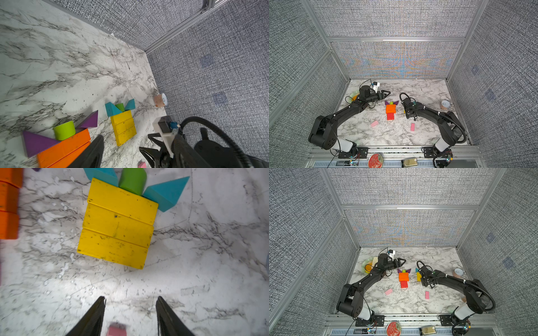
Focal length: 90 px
Query: how much to move the arm left or right and up or down so it lines up with the yellow bars at (116,226)
Report lengths in centimetres. A rough figure will do.
Result: Left: 2 centimetres, up: 6 centimetres.
Query: If I want the fingers aimed exactly at the loose pink bar at (117,329), how do I shift them without going forward? Report lengths in centimetres. A rough figure will do.
Result: Left: 2 centimetres, down: 8 centimetres.
Query: By how much should the gripper move forward to bring its tips level with the yellow bars at (116,226)? Report lengths in centimetres. A rough figure will do.
Result: 6 centimetres.
